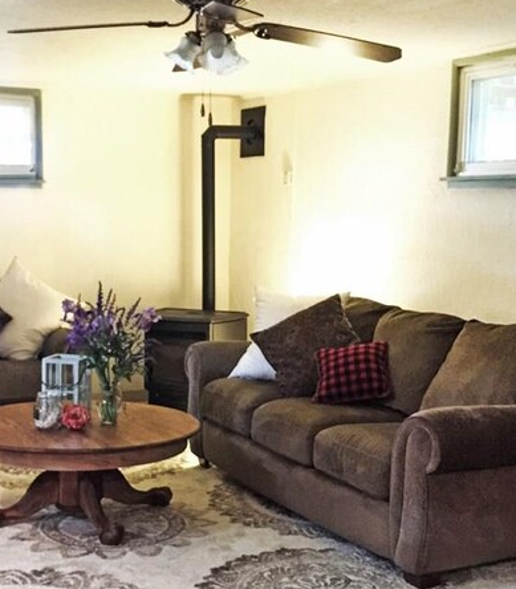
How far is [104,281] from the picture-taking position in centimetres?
648

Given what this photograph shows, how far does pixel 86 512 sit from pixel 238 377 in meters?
1.25

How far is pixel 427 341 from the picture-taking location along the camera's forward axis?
438 cm

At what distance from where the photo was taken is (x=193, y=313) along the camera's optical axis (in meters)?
6.05

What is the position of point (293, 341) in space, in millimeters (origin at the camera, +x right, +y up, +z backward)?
(179, -238, -4650)

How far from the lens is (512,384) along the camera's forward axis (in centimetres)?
378

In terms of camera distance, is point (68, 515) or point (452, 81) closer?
point (68, 515)

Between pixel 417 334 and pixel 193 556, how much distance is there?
155 cm

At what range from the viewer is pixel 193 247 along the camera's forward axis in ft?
22.4

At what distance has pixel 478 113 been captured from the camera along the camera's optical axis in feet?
16.0

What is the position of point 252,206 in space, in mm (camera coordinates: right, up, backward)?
(-40, 647, -6698)

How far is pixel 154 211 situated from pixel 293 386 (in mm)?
2529

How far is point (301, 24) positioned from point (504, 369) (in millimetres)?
1746

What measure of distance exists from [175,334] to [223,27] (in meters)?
2.88

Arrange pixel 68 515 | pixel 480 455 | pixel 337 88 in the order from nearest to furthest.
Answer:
pixel 480 455 → pixel 68 515 → pixel 337 88

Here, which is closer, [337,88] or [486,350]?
[486,350]

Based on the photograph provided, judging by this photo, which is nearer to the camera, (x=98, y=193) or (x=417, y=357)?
(x=417, y=357)

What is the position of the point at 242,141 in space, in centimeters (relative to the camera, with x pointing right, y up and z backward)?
(-12, 113, -672)

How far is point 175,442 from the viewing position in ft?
12.5

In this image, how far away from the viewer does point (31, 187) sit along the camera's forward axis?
6.12 m

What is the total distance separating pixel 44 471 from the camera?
3.96 metres

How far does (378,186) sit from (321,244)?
678 millimetres

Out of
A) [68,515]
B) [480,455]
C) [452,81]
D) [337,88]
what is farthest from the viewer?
[337,88]
